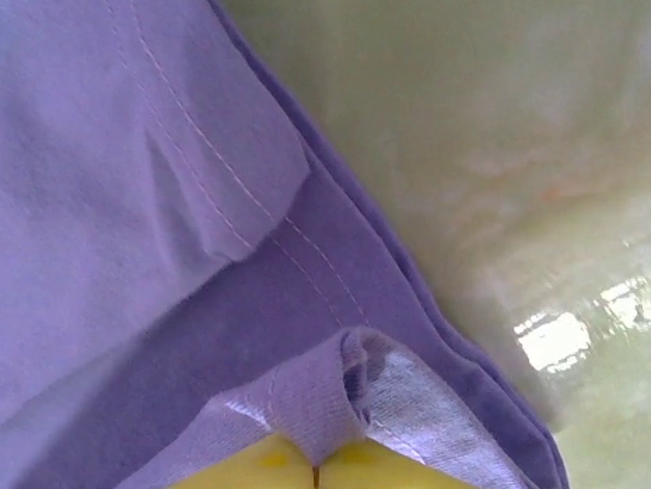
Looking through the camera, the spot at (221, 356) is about 13.9 centimeters away.
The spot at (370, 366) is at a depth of 10.3 centimeters.
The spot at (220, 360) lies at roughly 13.9 centimeters from the camera.
